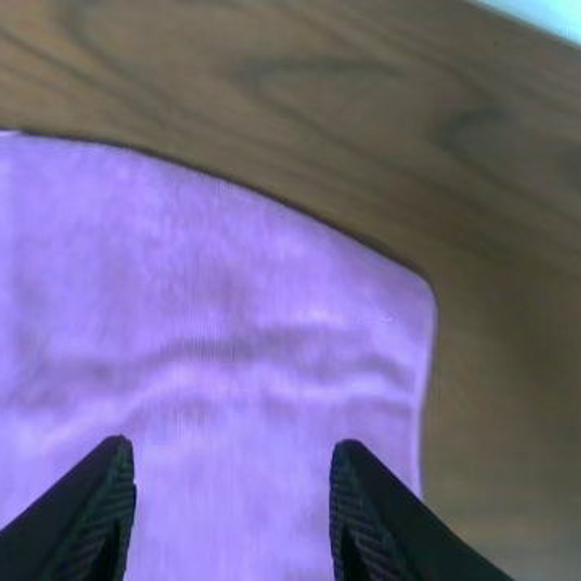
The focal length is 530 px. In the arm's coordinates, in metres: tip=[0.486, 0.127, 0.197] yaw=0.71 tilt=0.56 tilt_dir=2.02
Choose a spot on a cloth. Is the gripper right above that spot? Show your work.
Cloth: pixel (115, 299)
Where the gripper would land: (173, 391)
Offset right in the picture ≈ -0.033 m
Offset up in the picture ≈ 0.051 m
Picture right, in the arm's axes = (cos(yaw), sin(yaw)) = (cos(0.71), sin(0.71)) = (0.758, 0.652)
Picture up, in the arm's axes = (-sin(yaw), cos(yaw)) = (-0.652, 0.758)
Move = offset right × picture right + offset up × picture up = -0.033 × (0.758, 0.652) + 0.051 × (-0.652, 0.758) = (-0.058, 0.017) m
Target = tip + move = (0.486, 0.127) + (-0.058, 0.017) = (0.428, 0.144) m
Distance to move = √((-0.058)² + 0.017²) = 0.060 m
Lined up (within 0.02 m)? 0.060 ≥ 0.02, so no
